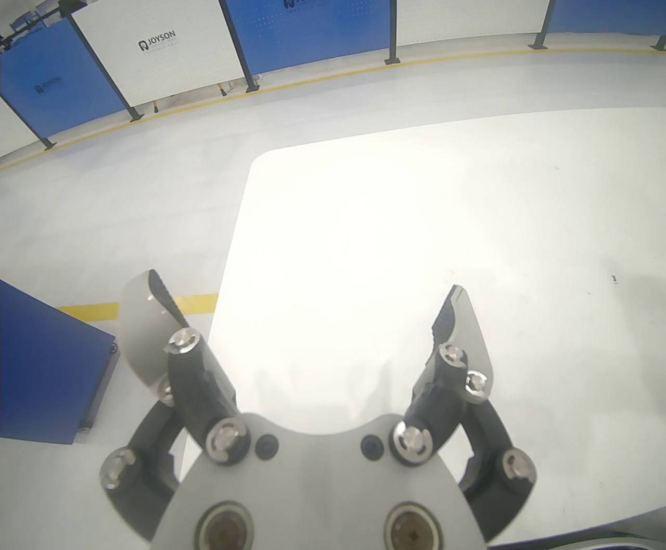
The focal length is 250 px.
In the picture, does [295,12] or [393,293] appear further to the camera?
[295,12]

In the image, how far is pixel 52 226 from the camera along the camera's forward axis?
1841 millimetres

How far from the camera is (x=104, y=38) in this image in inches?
82.92

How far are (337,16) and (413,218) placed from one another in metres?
2.761

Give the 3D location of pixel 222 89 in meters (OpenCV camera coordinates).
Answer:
(-1.084, -1.993, 2.593)

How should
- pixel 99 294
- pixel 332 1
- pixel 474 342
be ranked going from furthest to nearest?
pixel 332 1, pixel 99 294, pixel 474 342

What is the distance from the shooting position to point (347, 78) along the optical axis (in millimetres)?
2326

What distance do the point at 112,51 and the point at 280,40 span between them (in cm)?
170.6

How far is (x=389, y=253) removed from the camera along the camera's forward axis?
333 millimetres

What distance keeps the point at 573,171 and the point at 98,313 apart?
1.854m

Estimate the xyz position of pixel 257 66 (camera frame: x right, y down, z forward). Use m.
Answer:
(-0.667, -2.098, 2.412)

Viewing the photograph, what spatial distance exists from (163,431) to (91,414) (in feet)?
4.629

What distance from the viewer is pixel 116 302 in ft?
4.190

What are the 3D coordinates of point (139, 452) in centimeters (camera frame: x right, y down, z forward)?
(-5.3, 5.1, 6.7)

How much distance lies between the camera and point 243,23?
2.080 m

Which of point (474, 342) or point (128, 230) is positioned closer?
point (474, 342)

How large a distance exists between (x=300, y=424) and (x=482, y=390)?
0.675 ft

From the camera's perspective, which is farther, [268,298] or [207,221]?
[207,221]

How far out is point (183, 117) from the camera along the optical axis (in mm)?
2546

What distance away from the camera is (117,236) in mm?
1587

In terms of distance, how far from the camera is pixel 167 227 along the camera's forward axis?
1534 mm

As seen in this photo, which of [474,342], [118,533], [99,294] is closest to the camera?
[474,342]

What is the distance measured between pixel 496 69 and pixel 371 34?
1.156 meters
